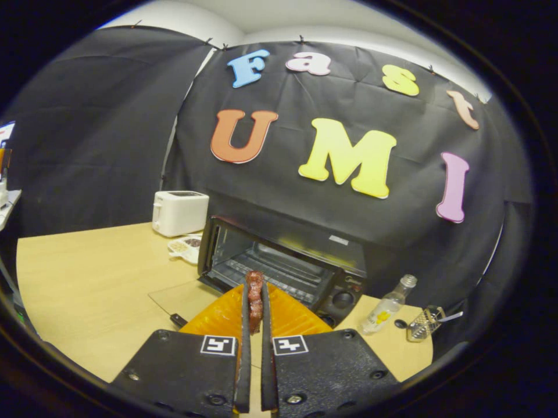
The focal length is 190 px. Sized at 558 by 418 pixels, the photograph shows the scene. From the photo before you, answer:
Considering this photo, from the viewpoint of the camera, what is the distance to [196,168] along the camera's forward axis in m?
0.791

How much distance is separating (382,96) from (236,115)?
2.208 ft

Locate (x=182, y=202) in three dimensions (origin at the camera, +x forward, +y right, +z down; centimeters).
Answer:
(59.7, -34.2, -2.6)

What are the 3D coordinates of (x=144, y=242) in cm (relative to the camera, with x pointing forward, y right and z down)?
(50.6, -45.6, 13.0)

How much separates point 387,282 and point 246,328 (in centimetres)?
76.2

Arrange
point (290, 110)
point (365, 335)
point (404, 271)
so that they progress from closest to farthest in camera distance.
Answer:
point (365, 335), point (404, 271), point (290, 110)

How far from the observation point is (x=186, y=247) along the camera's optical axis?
53.2cm

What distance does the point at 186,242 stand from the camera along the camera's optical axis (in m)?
0.561

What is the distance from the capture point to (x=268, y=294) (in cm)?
11.2

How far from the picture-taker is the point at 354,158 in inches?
25.42

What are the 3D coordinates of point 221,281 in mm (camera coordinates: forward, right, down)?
(387, -129, 193)

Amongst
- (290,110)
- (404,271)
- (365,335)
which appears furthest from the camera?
(290,110)

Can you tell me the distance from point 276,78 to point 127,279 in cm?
105.1

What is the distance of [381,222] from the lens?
2.044 ft

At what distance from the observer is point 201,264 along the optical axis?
388mm

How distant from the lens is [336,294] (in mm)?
279

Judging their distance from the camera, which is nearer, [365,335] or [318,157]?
[365,335]

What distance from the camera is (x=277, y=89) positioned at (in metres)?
0.693

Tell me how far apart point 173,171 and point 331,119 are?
2.597 ft

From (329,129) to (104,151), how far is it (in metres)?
1.060

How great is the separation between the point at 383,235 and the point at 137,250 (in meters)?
0.858

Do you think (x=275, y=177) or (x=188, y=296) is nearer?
(x=188, y=296)

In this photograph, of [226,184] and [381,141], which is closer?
[381,141]
